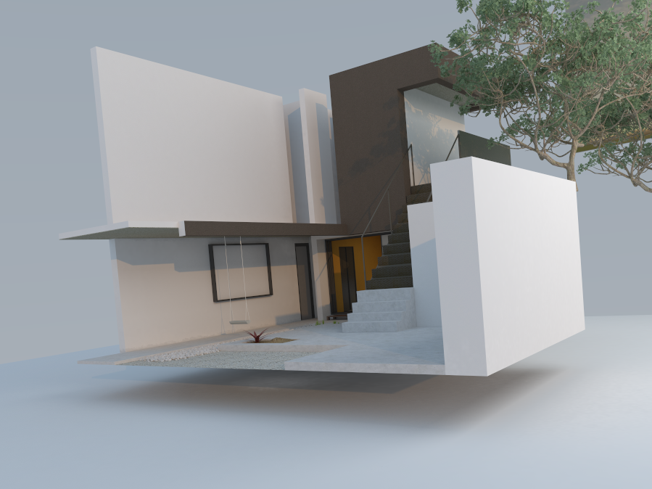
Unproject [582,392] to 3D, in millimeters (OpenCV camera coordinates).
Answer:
(3443, 1993, 8558)

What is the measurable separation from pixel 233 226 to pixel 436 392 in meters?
5.02

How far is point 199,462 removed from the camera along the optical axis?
21.7ft

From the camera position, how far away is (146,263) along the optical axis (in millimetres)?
12716

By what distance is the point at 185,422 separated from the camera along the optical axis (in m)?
8.60

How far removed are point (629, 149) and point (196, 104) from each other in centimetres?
1236

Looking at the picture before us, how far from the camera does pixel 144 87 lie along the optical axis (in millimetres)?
13187

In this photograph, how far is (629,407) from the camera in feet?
24.8

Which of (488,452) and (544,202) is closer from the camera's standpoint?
(488,452)

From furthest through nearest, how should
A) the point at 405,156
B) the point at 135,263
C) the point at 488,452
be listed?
1. the point at 405,156
2. the point at 135,263
3. the point at 488,452

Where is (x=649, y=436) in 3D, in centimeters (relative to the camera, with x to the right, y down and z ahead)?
(323, 192, 634)

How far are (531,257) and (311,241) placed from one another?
8.42 metres

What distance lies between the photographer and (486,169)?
7279 mm

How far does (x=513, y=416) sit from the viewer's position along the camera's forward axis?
757cm

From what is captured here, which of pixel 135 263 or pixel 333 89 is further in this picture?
pixel 333 89

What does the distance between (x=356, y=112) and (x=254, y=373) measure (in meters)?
6.45

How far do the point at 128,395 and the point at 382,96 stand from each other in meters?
8.40

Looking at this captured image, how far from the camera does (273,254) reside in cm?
1599

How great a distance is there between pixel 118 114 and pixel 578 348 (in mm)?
10042

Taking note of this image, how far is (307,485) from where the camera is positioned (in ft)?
18.4

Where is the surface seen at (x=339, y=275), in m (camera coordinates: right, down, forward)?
(0.36, 0.81, 16.84)

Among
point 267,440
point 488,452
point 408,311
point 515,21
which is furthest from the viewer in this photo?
point 408,311
